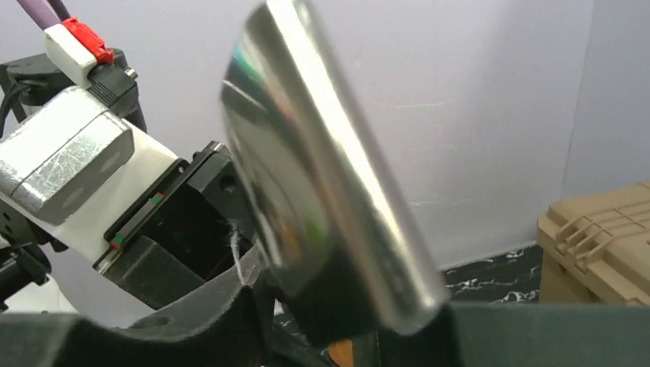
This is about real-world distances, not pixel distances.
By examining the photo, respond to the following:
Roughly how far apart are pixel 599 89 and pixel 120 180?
2.655 ft

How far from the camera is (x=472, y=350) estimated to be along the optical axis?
0.102 ft

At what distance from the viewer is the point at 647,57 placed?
24.96 inches

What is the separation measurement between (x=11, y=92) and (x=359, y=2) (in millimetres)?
506

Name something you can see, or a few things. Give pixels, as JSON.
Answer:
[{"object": "glossy round disc", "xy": [330, 183]}]

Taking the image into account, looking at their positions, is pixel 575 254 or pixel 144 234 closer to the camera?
pixel 144 234

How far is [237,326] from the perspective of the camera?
7.7 cm

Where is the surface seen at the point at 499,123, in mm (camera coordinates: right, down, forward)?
(320, -110, 753)

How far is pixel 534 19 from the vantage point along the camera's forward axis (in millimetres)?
682

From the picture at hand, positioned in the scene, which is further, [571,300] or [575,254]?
[571,300]

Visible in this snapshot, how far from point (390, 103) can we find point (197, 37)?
1.026 feet

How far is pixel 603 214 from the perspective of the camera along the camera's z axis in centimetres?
54.0

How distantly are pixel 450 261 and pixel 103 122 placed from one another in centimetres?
79.7

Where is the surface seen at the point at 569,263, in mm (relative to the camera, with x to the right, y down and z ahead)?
(328, 108, 541)

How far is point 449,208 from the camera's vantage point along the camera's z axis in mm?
811

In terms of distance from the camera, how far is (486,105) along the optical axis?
0.730 metres

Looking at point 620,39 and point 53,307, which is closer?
point 53,307

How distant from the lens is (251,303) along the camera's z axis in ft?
0.293
